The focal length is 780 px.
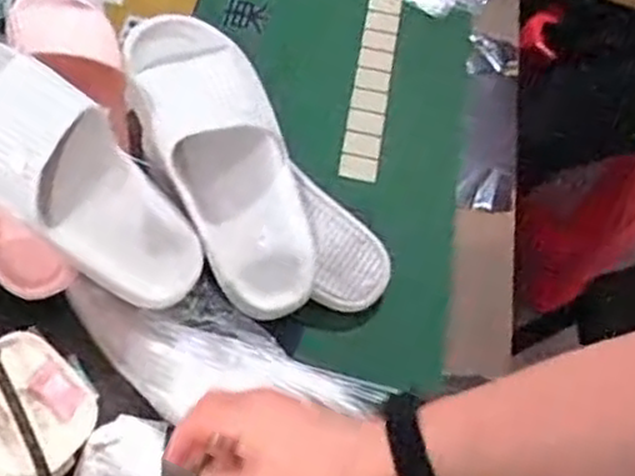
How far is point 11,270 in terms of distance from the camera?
677 millimetres

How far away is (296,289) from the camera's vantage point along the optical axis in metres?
0.713

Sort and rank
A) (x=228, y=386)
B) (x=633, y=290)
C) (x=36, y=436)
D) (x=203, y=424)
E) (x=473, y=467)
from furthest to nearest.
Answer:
(x=633, y=290)
(x=228, y=386)
(x=36, y=436)
(x=203, y=424)
(x=473, y=467)

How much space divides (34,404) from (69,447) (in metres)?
0.043

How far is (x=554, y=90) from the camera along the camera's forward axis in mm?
1306

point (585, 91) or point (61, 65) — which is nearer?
point (61, 65)

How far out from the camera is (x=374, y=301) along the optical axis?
0.743 m

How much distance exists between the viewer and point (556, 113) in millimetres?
1360

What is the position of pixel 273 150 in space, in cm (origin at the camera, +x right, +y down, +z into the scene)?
(-3.9, -7.6, 67.5)

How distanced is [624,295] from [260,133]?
2.454ft

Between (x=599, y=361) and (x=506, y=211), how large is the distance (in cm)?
37.7

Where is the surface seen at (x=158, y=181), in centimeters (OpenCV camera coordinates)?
(-14.2, -5.0, 68.1)

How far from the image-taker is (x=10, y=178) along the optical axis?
612 millimetres

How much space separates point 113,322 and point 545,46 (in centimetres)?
82.3

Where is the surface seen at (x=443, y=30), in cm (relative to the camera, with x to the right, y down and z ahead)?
(14.9, -25.1, 94.9)

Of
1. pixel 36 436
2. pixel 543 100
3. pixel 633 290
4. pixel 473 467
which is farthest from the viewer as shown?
pixel 543 100

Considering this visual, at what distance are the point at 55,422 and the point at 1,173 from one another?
0.666 feet

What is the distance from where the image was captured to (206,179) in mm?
672

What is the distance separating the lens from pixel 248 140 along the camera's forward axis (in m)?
0.664

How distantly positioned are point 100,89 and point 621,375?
1.617 ft

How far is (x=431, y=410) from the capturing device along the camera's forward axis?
1.556 feet

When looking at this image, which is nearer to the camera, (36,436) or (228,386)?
(36,436)

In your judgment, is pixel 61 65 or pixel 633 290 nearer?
pixel 61 65
